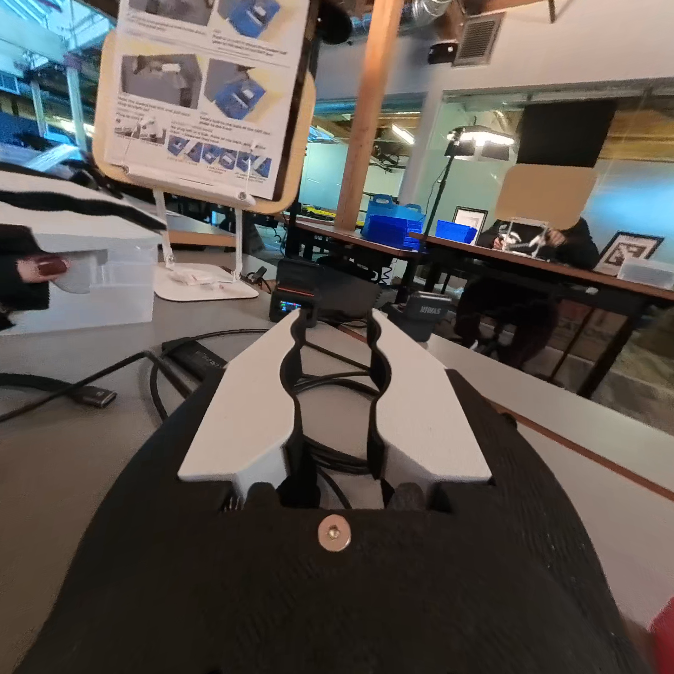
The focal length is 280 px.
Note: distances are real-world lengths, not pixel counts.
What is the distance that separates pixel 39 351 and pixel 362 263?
5.904 feet

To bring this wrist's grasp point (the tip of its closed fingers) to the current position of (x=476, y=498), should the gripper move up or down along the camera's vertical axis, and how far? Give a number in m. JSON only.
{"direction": "down", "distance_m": 0.047}

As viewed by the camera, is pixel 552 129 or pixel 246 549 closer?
pixel 246 549

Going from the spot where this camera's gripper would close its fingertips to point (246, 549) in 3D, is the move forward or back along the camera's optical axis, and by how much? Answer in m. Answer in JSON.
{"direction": "back", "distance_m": 0.105}

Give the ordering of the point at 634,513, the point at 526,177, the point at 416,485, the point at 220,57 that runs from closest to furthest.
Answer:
the point at 416,485
the point at 634,513
the point at 220,57
the point at 526,177

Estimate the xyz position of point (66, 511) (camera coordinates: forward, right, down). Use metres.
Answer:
(0.151, -0.145, 0.094)

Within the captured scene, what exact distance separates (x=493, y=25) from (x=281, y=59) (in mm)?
4058

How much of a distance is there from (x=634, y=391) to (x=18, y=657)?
11.970 ft

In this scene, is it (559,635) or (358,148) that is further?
(358,148)

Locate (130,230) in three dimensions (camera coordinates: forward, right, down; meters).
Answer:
(0.190, -0.139, -0.072)

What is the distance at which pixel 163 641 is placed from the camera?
39 millimetres

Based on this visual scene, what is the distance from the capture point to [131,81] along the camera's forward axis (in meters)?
0.445

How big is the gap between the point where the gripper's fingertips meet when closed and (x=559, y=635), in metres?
0.130

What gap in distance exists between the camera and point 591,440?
32.0 cm

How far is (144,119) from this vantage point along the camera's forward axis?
1.482 feet

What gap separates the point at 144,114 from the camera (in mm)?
451

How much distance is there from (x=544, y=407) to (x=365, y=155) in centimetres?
299.1

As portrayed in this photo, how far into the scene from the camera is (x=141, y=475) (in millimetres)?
64

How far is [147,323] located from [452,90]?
14.196ft

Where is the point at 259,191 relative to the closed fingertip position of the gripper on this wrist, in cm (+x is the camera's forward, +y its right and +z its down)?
(30.5, -12.5, -22.2)

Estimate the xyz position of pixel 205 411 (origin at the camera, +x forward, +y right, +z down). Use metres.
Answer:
(0.079, -0.037, 0.021)

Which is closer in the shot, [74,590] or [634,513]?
[74,590]

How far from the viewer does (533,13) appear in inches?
106.70

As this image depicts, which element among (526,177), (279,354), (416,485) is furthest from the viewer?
(526,177)

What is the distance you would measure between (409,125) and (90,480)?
196.87 inches

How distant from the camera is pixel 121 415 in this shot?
218mm

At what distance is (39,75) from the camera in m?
4.483
